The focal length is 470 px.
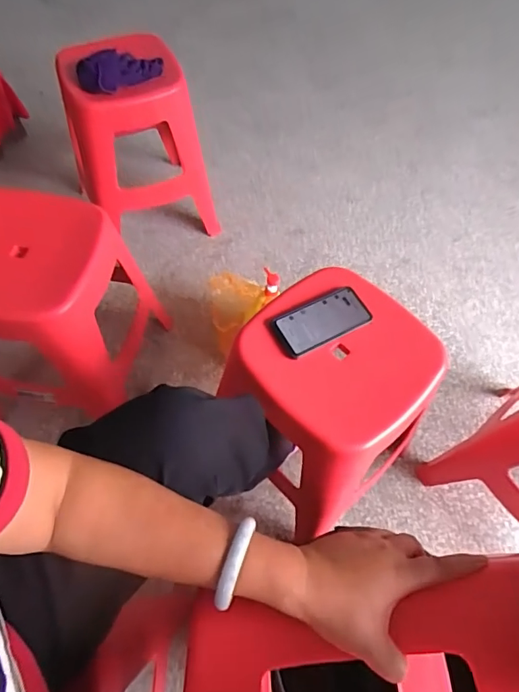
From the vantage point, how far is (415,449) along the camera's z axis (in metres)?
1.147

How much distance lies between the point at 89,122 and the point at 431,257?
103.2 cm

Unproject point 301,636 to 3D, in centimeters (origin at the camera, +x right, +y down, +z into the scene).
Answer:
(3.5, 24.5, 40.2)

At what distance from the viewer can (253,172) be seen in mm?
1607

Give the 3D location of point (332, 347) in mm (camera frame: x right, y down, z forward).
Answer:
(119, 3, 767)

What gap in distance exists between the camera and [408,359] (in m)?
0.740

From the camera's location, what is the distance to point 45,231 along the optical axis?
33.69 inches

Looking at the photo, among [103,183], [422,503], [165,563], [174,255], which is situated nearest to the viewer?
[165,563]

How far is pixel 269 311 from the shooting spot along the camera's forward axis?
0.775 metres

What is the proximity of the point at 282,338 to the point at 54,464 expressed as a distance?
17.63 inches

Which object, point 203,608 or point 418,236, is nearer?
point 203,608

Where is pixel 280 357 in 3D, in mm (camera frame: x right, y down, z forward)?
(35, 18, 784)

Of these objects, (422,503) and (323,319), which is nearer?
(323,319)

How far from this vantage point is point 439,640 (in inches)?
15.44

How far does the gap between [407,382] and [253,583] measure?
452 mm

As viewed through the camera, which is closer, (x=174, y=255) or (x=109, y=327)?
(x=109, y=327)

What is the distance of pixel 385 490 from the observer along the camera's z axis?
44.10 inches

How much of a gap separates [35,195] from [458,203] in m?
1.367

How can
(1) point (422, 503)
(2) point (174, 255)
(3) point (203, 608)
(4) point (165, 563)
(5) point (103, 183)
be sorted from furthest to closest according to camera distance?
(2) point (174, 255), (5) point (103, 183), (1) point (422, 503), (3) point (203, 608), (4) point (165, 563)

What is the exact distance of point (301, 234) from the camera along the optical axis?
1467 millimetres

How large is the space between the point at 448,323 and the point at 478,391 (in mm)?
214

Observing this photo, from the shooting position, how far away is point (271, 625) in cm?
41.2

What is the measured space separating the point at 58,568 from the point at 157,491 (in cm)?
15.9
